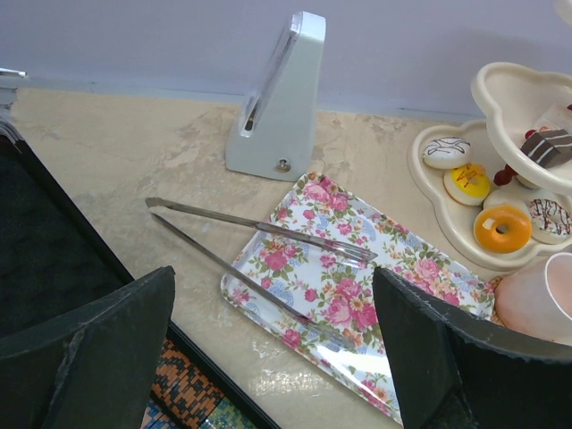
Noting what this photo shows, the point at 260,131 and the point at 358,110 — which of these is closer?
the point at 260,131

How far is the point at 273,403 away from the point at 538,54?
63.6 cm

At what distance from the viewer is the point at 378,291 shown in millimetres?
140

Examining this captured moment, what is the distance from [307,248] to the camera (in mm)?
433

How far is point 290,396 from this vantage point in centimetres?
35.7

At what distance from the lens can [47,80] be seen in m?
0.491

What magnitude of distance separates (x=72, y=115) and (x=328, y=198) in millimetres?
357

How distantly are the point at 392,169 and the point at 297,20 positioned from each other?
27.9cm

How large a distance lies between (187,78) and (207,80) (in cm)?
3.0

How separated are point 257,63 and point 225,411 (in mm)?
451

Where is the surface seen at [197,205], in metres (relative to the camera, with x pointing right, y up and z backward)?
(-0.118, 0.015, -0.434)

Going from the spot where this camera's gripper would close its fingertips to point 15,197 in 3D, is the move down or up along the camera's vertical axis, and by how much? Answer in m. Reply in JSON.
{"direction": "up", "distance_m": 0.036}

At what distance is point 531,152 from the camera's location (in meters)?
0.376

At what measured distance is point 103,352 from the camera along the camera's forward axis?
0.089 meters

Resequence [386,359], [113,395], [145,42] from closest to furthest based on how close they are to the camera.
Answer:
1. [113,395]
2. [386,359]
3. [145,42]

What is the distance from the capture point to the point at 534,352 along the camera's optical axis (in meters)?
0.061

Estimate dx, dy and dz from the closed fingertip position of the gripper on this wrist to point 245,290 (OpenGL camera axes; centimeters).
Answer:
(-4.4, -5.8, -24.7)

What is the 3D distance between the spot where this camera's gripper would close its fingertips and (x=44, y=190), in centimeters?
17.6

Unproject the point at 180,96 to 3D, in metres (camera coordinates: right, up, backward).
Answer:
(-0.163, 0.177, -0.510)

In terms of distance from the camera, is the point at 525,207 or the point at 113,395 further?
the point at 525,207

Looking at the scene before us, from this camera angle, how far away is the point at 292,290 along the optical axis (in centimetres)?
40.6

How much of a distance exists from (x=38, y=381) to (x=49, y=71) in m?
0.572

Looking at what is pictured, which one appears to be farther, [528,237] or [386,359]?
[528,237]

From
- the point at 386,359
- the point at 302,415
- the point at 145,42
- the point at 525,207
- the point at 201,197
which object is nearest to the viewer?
the point at 302,415

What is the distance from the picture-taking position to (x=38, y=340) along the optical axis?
0.242ft

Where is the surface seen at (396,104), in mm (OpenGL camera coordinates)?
(182, 196, -601)

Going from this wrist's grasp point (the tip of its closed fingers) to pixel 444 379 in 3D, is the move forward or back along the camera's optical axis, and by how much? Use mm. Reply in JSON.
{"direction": "back", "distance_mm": 66}
